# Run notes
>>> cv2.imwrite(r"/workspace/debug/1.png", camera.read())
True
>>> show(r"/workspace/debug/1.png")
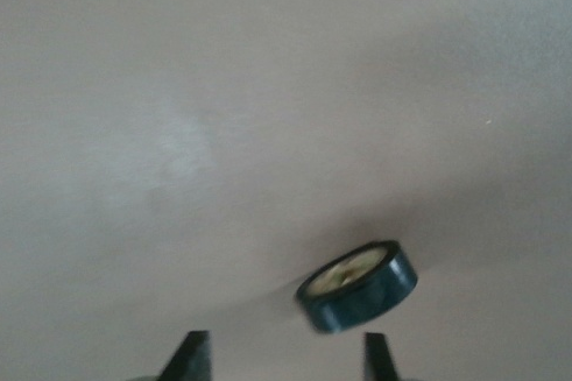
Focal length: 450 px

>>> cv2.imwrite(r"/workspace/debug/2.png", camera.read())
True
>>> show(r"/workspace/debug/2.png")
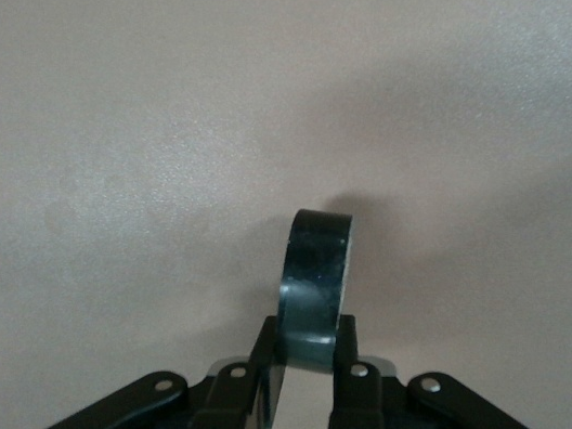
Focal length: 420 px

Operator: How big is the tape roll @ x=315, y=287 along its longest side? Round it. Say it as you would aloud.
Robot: two inches
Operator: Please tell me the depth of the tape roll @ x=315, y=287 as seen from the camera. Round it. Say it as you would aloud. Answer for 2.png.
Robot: five inches
